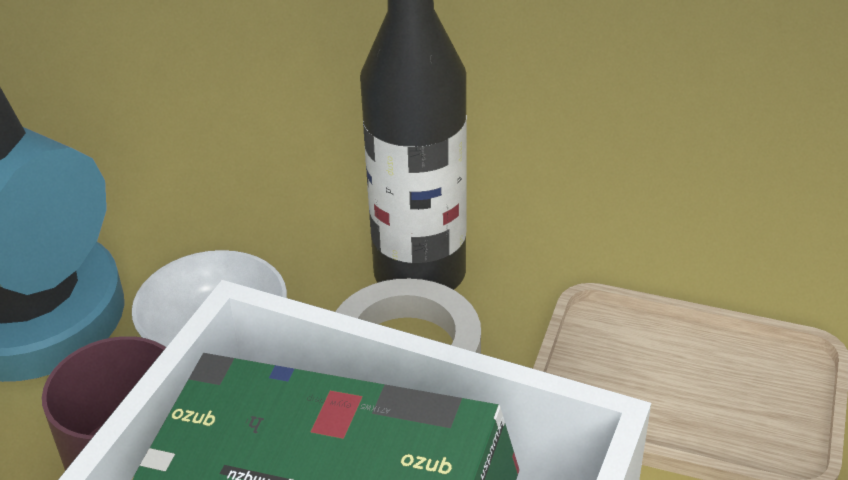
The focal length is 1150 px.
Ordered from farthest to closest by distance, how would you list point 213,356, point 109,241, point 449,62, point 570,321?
point 109,241, point 570,321, point 449,62, point 213,356

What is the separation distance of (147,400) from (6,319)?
0.951 ft

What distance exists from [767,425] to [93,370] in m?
0.47

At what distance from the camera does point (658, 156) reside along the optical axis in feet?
3.45

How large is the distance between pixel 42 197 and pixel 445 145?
0.28 meters

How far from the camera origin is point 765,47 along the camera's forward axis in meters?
1.19

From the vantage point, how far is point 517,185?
40.32 inches

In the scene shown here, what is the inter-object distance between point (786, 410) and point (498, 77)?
0.48 meters

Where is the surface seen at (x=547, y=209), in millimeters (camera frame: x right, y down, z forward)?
(107, -26, 997)

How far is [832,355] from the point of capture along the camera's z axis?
2.791 feet

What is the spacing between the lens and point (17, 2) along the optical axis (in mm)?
1301

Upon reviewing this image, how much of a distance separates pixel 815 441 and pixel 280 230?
46.0 centimetres

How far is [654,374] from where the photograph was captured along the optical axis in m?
0.84

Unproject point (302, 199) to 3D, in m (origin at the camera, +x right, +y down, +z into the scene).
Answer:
(-0.107, -0.036, 1.016)

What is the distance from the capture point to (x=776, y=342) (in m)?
0.87

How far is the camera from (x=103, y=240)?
980 mm

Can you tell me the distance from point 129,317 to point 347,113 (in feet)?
1.05

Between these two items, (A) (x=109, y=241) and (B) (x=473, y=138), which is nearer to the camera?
(A) (x=109, y=241)

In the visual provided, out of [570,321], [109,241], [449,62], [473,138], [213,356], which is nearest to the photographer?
[213,356]

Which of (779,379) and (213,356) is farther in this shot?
(779,379)

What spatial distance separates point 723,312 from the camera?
2.872 ft

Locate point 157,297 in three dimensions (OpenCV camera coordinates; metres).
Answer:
(-0.208, 0.045, 0.898)

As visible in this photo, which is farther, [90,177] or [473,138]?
[473,138]
